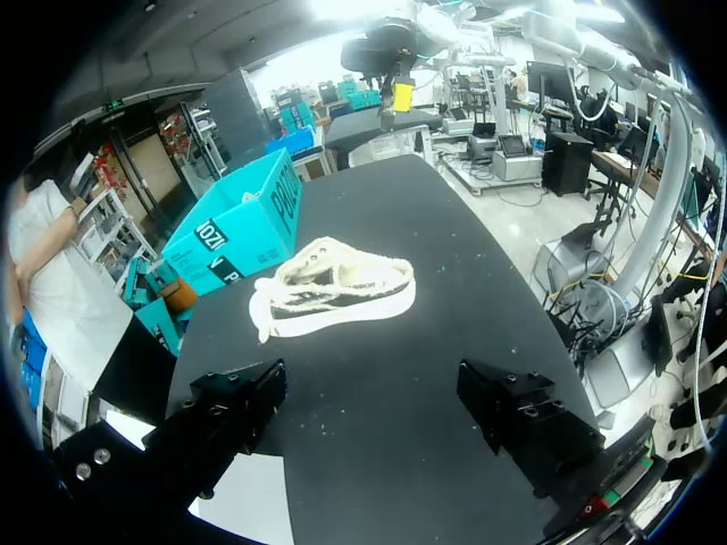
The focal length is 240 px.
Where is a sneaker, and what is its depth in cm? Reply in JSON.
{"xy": [334, 283], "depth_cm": 29.9}
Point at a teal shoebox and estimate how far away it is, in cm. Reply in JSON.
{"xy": [241, 229], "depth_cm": 39.9}
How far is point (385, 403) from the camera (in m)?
0.26
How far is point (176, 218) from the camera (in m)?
2.48
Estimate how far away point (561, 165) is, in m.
1.38
